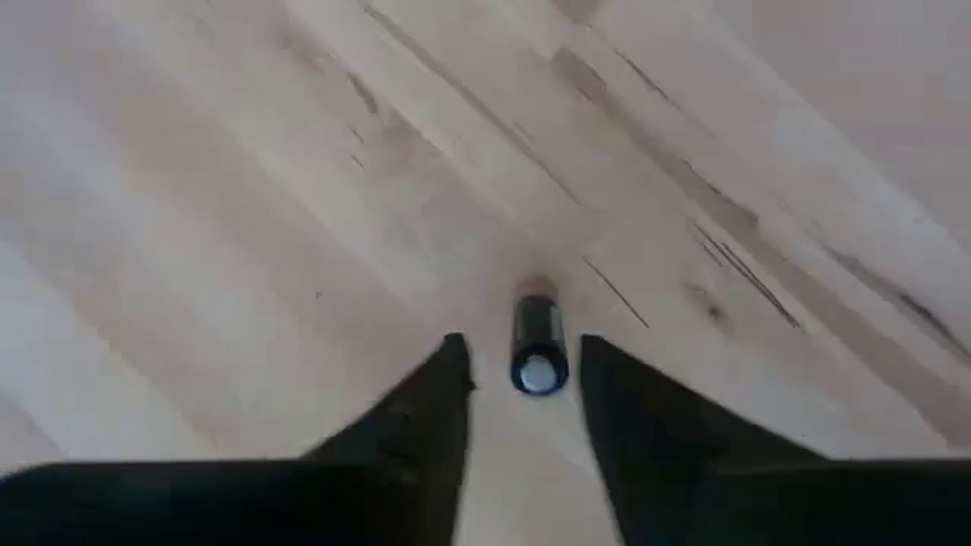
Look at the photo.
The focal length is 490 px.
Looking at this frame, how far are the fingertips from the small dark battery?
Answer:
Approximately 1.7 cm.
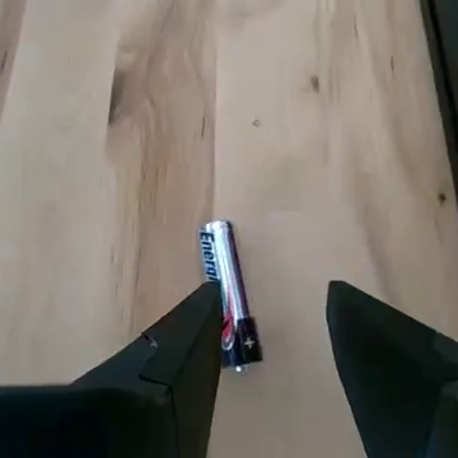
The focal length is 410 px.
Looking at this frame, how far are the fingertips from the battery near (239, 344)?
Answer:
Approximately 3.5 cm.
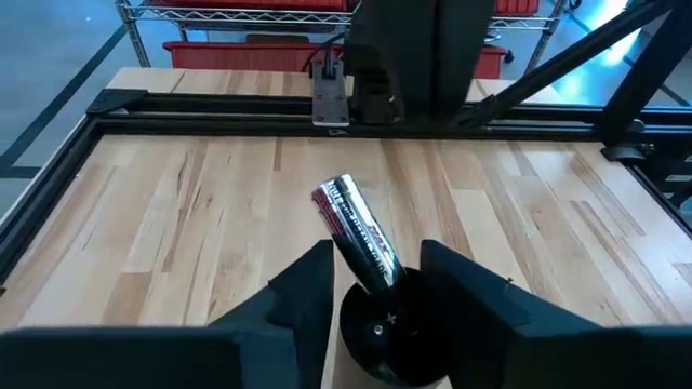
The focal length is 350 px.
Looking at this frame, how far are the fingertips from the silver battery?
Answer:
Approximately 1.7 cm.
